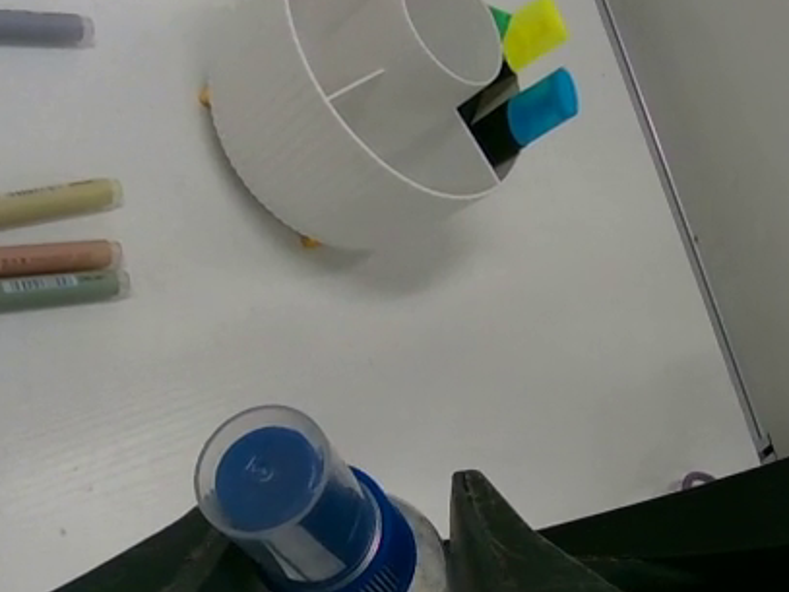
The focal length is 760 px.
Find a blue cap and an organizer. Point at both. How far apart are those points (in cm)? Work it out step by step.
Blue cap: at (543, 105), depth ≈ 36.2 cm
Organizer: at (349, 57), depth ≈ 34.2 cm
Offset in the image plane ≈ 9.3 cm
Depth offset = 36.2 - 34.2 = 2.0 cm
Straight-line distance = √(offset in the image plane² + depth offset²) = √(9.3² + 2.0²) = 9.5 cm
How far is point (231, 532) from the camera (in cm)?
10.0
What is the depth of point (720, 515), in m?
0.169
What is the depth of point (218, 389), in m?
0.352
